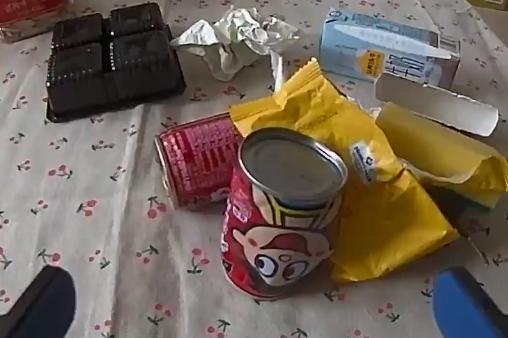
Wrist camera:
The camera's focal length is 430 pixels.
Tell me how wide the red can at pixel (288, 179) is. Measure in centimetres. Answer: 5.1
